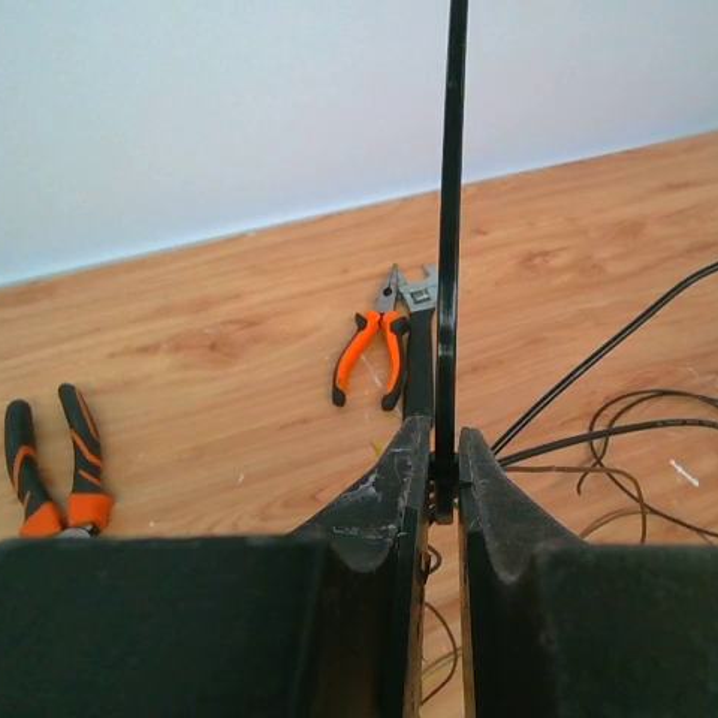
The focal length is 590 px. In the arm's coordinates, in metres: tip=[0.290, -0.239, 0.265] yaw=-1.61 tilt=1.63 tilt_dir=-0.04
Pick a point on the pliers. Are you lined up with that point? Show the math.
Pliers: at (383, 317)
Where the gripper would land if it went straight down: (449, 698)
Offset right in the image ≈ -0.061 m
Offset up in the image ≈ 0.286 m
Image right, in the arm's axes = (cos(yaw), sin(yaw)) = (cos(-1.61), sin(-1.61)) = (-0.039, -0.999)
Image up, in the arm's axes = (-sin(yaw), cos(yaw)) = (0.999, -0.039)
Move = offset right * image right + offset up * image up = -0.061 * (-0.039, -0.999) + 0.286 * (0.999, -0.039) = (0.288, 0.050) m
New position = tip + move = (0.290, -0.239) + (0.288, 0.050) = (0.578, -0.189) m
Length of the move = sqrt(0.288^2 + 0.050^2) = 0.292 m
Lined up (within 0.02 m)? 0.292 >= 0.02, so no
